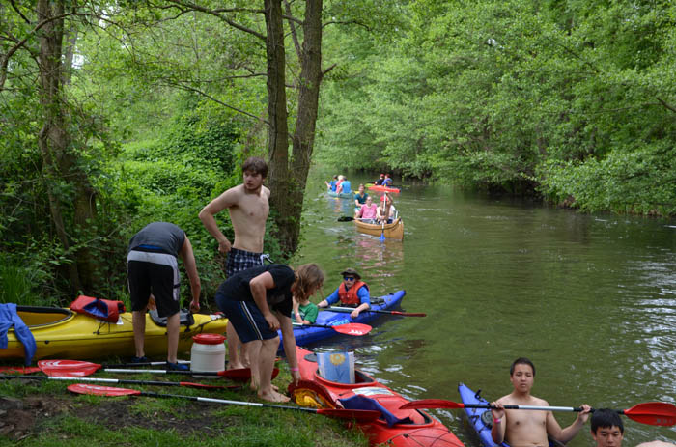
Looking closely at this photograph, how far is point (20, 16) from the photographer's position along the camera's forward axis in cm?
553

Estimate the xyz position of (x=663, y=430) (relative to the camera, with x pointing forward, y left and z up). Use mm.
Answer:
(5266, -2916, -1849)

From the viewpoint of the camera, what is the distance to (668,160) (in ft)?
49.8

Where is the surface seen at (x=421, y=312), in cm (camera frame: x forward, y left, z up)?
(929, -132, -140)

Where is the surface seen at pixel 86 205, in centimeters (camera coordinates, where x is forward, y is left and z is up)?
(670, 286, 21)

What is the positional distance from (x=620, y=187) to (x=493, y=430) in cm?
1180

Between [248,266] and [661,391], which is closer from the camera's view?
[248,266]

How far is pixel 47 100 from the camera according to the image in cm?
587

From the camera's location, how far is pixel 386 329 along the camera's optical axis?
27.3 feet

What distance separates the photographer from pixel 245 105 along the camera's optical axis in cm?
1007

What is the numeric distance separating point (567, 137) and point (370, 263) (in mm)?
12293

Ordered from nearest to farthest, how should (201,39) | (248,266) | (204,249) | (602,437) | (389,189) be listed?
(602,437)
(248,266)
(204,249)
(201,39)
(389,189)

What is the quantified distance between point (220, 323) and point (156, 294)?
1.41 meters

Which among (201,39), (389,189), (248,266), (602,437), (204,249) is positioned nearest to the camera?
(602,437)

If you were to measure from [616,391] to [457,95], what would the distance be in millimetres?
21262

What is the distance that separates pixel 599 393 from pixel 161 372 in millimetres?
4392

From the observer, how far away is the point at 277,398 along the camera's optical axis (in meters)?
4.46

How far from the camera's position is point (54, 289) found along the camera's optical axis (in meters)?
6.44

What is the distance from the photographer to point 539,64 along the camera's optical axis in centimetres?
1762

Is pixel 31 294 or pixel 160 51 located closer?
pixel 31 294

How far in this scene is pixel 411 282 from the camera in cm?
1147

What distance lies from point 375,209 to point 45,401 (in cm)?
1524
